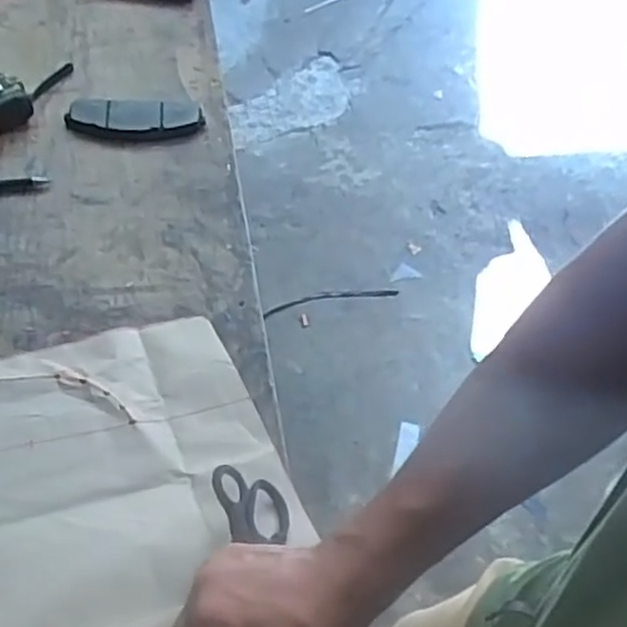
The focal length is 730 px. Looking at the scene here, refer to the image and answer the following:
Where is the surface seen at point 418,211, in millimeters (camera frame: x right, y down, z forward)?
(290, -285, 2136)

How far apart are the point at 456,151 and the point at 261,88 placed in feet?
2.199

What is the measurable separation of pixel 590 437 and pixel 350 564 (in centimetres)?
14.1

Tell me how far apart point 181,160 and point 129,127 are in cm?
7.4

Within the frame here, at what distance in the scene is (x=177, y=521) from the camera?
0.508 m

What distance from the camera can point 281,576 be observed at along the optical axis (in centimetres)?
38.8

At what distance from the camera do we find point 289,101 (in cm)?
240.8

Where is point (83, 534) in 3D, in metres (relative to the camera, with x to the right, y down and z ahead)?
(-0.164, 0.157, 0.495)

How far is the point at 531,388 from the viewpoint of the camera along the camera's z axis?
39.0cm

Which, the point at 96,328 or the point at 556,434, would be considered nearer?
the point at 556,434

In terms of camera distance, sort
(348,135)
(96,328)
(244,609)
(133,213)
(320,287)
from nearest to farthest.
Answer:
1. (244,609)
2. (96,328)
3. (133,213)
4. (320,287)
5. (348,135)

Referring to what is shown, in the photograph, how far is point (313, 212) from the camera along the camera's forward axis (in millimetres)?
2093

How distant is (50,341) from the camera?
1.998 ft

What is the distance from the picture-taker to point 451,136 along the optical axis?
234.6cm

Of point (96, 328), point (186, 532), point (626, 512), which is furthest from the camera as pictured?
point (96, 328)

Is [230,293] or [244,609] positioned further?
[230,293]

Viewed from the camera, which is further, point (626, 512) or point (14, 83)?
point (14, 83)

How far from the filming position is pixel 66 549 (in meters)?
0.486

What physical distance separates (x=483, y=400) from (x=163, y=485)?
0.259m

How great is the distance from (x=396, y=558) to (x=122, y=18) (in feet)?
2.677

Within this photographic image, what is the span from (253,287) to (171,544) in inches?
10.61

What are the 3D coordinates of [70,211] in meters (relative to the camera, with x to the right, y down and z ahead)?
(-0.245, -0.103, 0.720)

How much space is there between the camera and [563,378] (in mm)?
387
